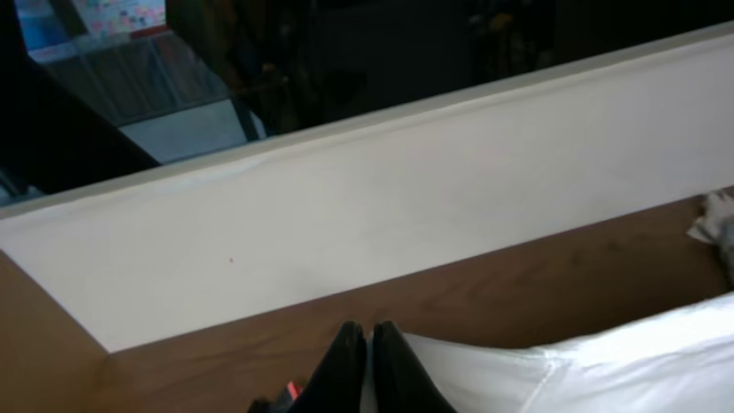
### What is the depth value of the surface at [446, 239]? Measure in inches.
32.4 in.

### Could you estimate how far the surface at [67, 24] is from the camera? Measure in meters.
0.548 m.

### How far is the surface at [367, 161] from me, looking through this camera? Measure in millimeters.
689 mm.

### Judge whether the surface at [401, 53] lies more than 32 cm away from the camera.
Yes.

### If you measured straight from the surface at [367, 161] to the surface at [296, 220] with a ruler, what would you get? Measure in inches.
7.3 in.

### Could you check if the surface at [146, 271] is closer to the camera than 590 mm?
No.

